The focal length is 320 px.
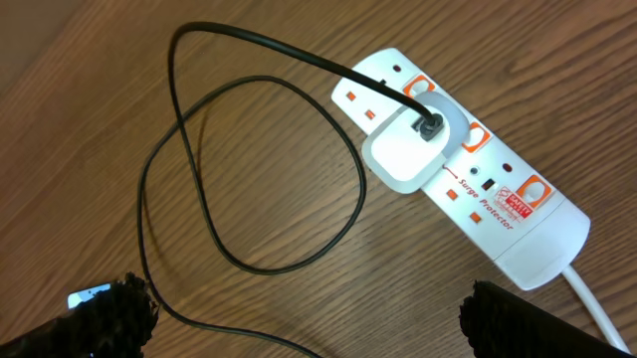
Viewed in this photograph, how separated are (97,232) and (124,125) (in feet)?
0.411

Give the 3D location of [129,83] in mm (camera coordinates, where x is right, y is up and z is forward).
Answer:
(-210, 107, 363)

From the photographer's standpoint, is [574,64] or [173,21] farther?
[173,21]

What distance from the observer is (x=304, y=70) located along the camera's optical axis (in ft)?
0.986

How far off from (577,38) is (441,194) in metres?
0.155

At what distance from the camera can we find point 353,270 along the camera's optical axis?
0.903 feet

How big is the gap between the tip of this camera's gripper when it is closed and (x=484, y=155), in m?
0.185

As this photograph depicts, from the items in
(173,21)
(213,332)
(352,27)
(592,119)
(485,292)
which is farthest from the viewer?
(173,21)

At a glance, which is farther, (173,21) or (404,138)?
(173,21)

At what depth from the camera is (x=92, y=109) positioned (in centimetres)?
37.9

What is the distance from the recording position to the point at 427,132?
0.640 ft

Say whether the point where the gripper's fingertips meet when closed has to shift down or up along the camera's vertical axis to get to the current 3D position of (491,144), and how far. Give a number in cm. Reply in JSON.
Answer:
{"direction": "up", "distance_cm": 5.8}

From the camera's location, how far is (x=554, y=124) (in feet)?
0.780

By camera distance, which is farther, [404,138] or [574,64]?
[574,64]

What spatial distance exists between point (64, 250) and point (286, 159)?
0.299 m

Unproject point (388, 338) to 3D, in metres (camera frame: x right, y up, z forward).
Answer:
(0.060, -0.133, 0.264)

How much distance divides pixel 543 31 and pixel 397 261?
0.211 m

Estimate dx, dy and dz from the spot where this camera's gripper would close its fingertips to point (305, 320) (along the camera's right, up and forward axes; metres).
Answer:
(-0.009, -0.093, 0.191)

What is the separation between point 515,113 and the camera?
24.6 centimetres

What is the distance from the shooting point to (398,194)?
0.268 meters

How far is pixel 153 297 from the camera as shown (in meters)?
0.335

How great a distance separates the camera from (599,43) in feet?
0.765

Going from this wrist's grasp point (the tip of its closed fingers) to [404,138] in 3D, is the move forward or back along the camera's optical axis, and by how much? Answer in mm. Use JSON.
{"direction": "forward", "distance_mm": 117}

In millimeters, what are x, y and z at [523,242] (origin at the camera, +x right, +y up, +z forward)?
(139, -44, 215)

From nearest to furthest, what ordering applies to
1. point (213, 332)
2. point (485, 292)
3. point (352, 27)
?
point (485, 292)
point (352, 27)
point (213, 332)

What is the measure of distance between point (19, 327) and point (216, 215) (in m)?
0.310

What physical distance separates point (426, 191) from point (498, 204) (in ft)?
0.157
